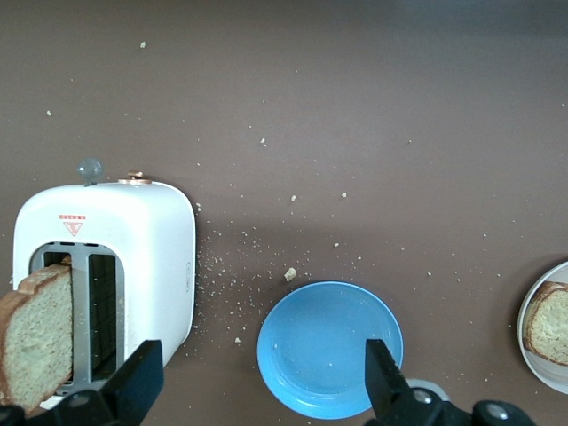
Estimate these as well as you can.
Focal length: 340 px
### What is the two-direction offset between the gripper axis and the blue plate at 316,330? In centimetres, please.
Right: 5.1 centimetres / down: 12.3 centimetres

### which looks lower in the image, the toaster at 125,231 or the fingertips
The fingertips

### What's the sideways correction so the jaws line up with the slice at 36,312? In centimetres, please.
Left: 19.2 centimetres

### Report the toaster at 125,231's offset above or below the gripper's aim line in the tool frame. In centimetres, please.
Up: 3.6 centimetres

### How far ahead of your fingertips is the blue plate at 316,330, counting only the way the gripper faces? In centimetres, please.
30.4 centimetres

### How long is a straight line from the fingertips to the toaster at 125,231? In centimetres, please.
20.4 centimetres

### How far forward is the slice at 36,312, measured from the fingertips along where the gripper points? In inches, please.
4.3 inches

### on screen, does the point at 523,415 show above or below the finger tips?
Below

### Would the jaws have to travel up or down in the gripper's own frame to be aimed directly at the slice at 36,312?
Down

